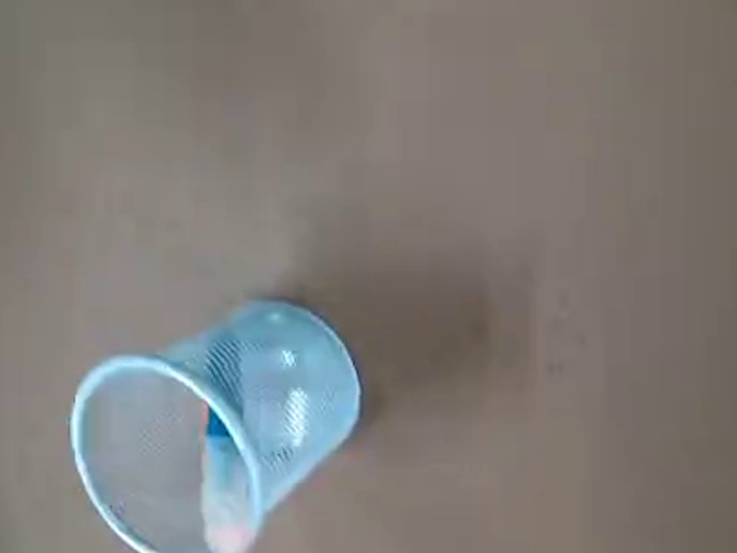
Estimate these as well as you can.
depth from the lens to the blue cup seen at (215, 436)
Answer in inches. Approx. 10.1in
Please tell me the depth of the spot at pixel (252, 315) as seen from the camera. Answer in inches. Approx. 12.6in
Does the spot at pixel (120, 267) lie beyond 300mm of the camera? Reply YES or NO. YES
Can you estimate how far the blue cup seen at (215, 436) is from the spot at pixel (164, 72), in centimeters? Approx. 18.0cm
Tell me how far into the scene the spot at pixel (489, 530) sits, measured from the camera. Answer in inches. Approx. 12.6in
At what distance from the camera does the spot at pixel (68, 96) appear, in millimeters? Approx. 363mm
